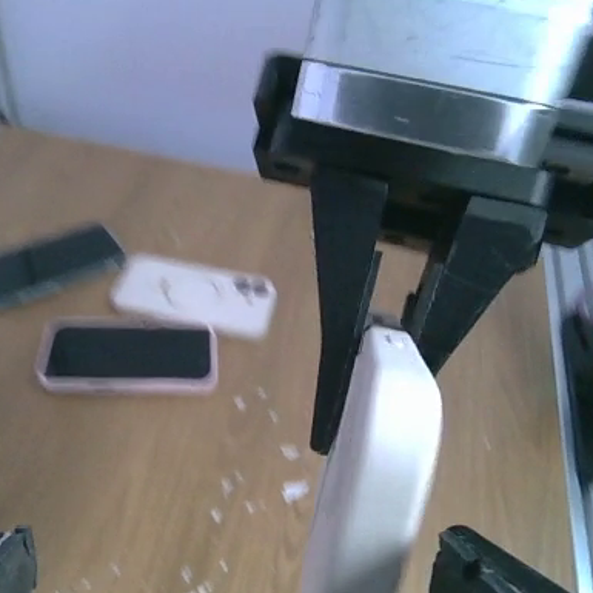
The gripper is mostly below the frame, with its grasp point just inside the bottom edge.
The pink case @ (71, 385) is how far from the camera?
513 millimetres
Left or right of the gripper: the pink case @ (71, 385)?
left
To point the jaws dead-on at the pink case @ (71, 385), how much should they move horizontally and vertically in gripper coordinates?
132 millimetres to the left; 177 millimetres down
